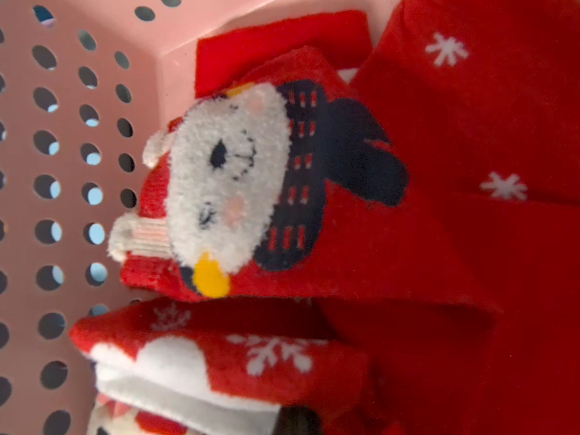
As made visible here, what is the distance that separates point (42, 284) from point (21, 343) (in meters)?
0.018

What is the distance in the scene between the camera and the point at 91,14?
139mm

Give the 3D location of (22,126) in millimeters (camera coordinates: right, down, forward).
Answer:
(-90, -28, 111)

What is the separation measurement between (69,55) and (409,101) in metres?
0.128

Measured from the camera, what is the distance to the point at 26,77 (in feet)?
0.377

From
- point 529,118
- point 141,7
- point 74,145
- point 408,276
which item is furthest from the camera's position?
point 141,7

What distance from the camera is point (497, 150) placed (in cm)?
10.2

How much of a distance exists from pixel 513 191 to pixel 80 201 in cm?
14.8

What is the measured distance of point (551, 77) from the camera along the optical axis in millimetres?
97

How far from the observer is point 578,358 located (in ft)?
0.290

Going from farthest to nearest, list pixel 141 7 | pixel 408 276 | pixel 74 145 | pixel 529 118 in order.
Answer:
pixel 141 7 > pixel 74 145 > pixel 529 118 > pixel 408 276

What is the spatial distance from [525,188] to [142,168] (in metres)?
0.148

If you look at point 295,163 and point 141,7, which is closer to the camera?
point 295,163

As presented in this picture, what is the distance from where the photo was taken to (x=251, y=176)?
91mm

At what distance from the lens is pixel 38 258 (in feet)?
0.353

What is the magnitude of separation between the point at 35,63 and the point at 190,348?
0.110 m

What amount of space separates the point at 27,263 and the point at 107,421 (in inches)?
2.12

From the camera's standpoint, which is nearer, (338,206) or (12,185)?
(338,206)

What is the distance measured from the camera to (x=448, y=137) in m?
0.107

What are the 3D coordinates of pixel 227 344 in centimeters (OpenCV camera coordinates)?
(-1.6, 3.1, 8.4)

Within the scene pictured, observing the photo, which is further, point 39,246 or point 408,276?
point 39,246

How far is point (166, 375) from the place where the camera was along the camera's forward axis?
0.087m

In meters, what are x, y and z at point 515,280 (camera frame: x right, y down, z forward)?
(0.064, 0.017, 0.093)
